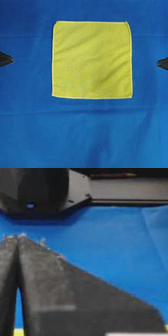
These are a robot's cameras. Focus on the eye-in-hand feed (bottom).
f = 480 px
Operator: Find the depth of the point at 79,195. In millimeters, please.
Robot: 847 millimeters
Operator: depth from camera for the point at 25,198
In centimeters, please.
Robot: 81.1 centimeters
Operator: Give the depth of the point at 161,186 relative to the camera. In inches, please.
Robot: 36.9 inches
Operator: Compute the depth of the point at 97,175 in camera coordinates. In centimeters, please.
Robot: 95.9 centimeters
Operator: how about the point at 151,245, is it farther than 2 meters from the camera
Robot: No
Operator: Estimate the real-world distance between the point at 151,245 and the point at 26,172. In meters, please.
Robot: 0.233 meters
